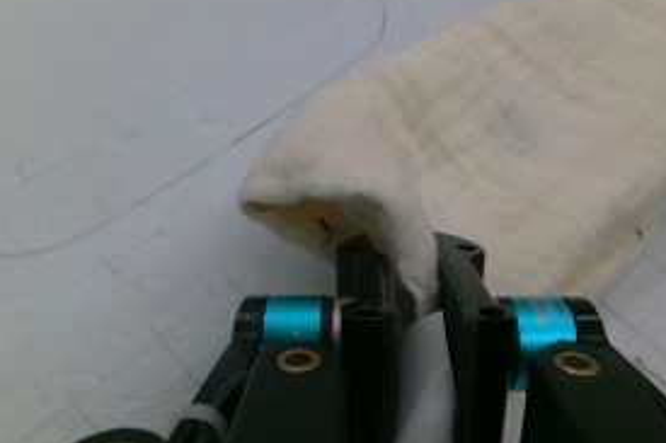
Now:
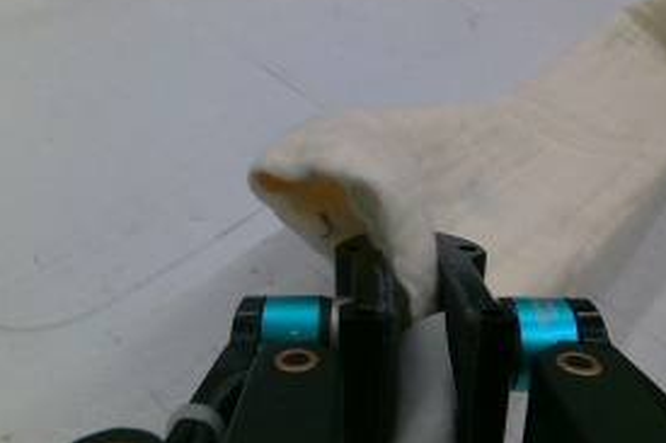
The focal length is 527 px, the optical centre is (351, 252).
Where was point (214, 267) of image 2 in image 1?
[229, 180]
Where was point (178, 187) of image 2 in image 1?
[185, 82]
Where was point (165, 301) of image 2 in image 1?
[171, 222]
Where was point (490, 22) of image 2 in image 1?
out of view
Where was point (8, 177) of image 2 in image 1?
out of view
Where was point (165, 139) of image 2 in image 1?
[170, 22]
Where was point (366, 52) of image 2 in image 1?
out of view
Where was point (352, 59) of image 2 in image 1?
out of view
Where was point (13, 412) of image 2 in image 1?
out of view
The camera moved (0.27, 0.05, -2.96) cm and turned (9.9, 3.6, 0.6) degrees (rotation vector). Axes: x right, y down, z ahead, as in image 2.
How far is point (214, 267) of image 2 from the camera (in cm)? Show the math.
Same point in image 1: (229, 180)
Lens distortion: small
Corrected for the turn = (229, 180) rotated by (-9.9, -3.6, -0.6) degrees = (194, 273)
Parallax in x = 194 - 214 = -20 px
Pixels from centre = 194 - 351 = -157 px
Depth = (focal length * move right - pixels from centre * move ahead) / parallax = (527 * 0.27 - (-157) * (-2.96)) / (-20) = (142.29 - 464.72) / (-20) = -322.43 / (-20) = 16.1 cm
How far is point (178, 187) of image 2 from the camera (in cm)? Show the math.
Same point in image 1: (185, 82)
Lens distortion: small
Corrected for the turn = (185, 82) rotated by (-9.9, -3.6, -0.6) degrees = (154, 177)
Parallax in x = 154 - 178 = -24 px
Pixels from centre = 154 - 351 = -197 px
Depth = (focal length * move right - pixels from centre * move ahead) / parallax = (527 * 0.27 - (-197) * (-2.96)) / (-24) = (142.29 - 583.12) / (-24) = -440.83 / (-24) = 18.4 cm
